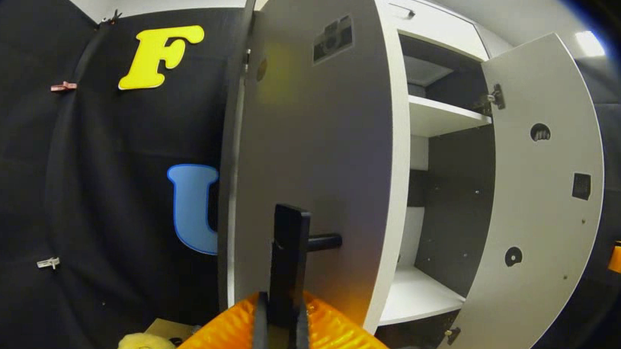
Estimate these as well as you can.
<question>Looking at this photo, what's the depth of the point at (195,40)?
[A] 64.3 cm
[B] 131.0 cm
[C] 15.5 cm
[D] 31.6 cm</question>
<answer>[A] 64.3 cm</answer>
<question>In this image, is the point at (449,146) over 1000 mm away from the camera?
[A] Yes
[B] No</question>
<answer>[B] No</answer>
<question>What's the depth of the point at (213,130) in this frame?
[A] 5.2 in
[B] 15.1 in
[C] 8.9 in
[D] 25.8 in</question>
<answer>[D] 25.8 in</answer>
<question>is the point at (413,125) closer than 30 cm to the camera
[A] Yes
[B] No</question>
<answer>[B] No</answer>
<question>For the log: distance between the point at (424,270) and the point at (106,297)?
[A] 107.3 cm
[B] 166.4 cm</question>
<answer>[A] 107.3 cm</answer>
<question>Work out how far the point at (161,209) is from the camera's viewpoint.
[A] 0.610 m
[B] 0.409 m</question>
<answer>[A] 0.610 m</answer>
